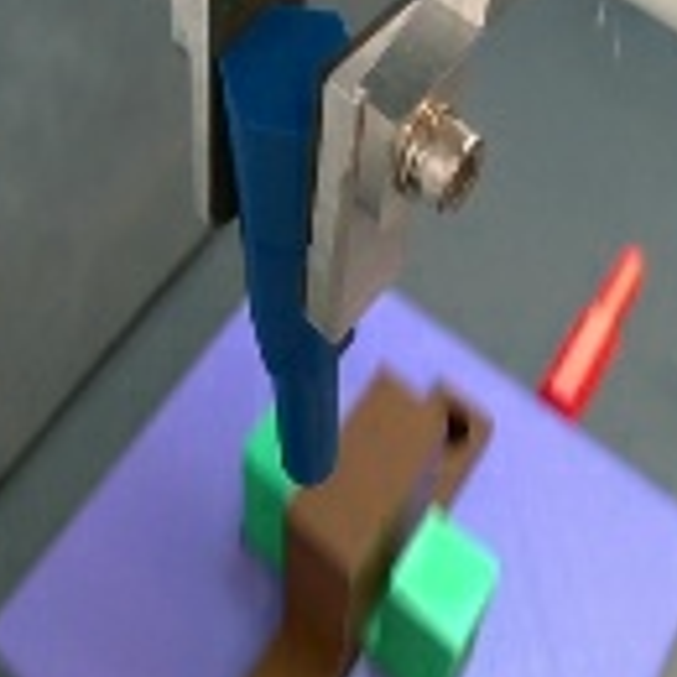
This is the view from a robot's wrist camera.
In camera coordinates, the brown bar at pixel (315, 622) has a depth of 32 cm.
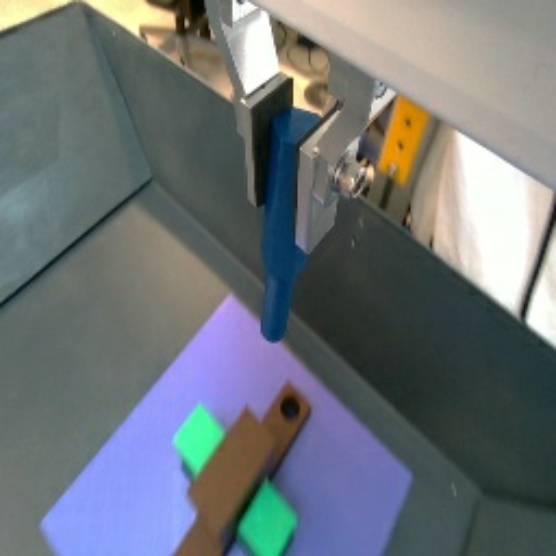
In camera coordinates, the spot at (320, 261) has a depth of 39 cm.
